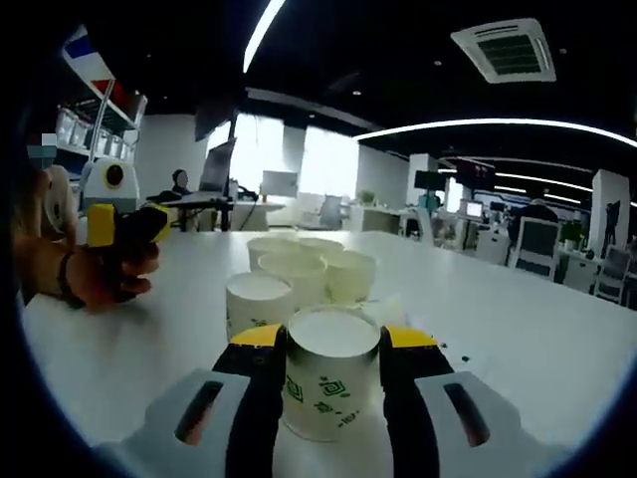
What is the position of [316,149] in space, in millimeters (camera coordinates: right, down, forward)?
(-330, -1865, 4614)

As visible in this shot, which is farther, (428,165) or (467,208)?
(428,165)

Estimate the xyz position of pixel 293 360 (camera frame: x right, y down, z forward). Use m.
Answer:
(-0.019, 0.066, 0.092)

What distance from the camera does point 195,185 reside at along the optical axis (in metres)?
3.455

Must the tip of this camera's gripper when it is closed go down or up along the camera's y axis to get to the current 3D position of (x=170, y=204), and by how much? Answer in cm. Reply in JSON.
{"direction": "up", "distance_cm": 14.6}

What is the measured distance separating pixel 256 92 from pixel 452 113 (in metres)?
3.674

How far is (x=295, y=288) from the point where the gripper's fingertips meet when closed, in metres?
0.071

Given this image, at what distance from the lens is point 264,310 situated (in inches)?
5.46

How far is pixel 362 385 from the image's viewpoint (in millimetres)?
87

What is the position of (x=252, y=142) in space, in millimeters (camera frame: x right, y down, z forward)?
(-1602, -1809, 3870)

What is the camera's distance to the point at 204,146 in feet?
11.192

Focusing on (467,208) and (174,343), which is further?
(467,208)

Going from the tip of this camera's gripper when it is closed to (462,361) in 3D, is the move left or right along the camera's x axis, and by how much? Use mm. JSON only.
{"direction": "right", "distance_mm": 133}

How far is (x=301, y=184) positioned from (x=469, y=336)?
4557 millimetres

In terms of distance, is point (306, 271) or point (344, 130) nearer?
point (306, 271)

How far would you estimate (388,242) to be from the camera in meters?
0.790

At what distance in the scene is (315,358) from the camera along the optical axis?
0.085m

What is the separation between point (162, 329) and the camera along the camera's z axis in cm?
16.1

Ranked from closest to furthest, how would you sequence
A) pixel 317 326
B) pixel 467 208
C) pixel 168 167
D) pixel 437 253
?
1. pixel 317 326
2. pixel 437 253
3. pixel 467 208
4. pixel 168 167

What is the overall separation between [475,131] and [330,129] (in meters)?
3.391

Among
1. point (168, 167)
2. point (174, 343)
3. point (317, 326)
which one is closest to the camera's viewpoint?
point (317, 326)

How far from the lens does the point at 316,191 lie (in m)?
4.745

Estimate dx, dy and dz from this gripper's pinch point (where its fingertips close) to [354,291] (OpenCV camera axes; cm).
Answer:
(1.6, 1.2, 10.2)

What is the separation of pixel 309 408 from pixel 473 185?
3.346 meters

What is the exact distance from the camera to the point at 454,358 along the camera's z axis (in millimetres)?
171

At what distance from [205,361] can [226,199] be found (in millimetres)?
727

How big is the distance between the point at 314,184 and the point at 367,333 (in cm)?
474.0
